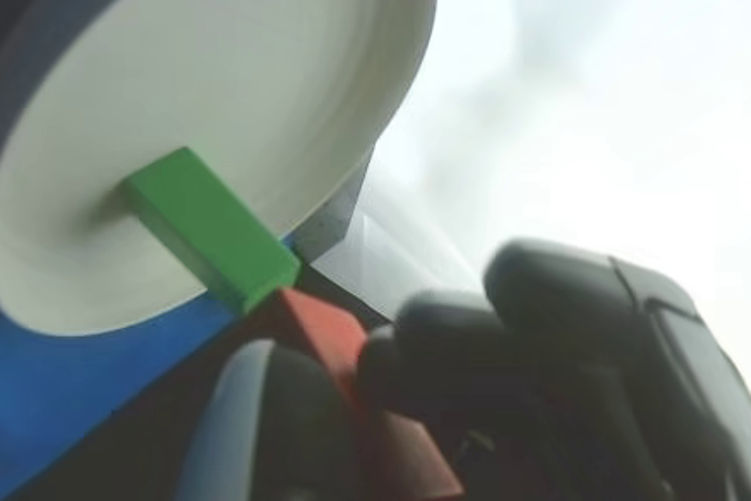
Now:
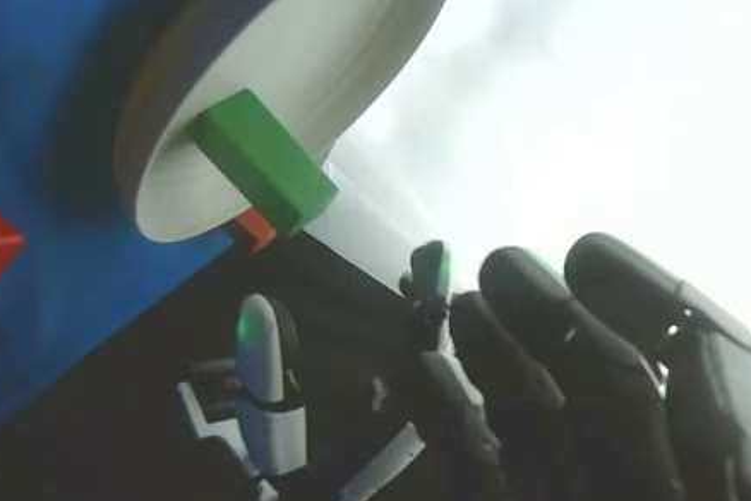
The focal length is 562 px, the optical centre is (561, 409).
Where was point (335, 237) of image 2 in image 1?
[366, 289]
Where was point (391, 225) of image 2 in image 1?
[427, 275]
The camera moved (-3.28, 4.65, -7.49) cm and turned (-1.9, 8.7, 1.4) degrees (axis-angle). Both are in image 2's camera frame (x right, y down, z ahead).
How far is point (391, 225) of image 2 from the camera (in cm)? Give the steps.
Same point in image 1: (427, 275)
Lens distortion: small
With the camera's turn undone = (427, 275) rotated by (1.9, -8.7, -1.4) degrees = (327, 252)
Shift in x = 327 - 391 = -64 px
Pixels from centre = 327 - 561 = -234 px
Depth = (focal length · move right - pixels from centre · move ahead) / shift = (562 · (-3.28) - (-234) · (-7.49)) / (-64) = (-1843.36 - 1752.66) / (-64) = -3596.02 / (-64) = 56.2 cm
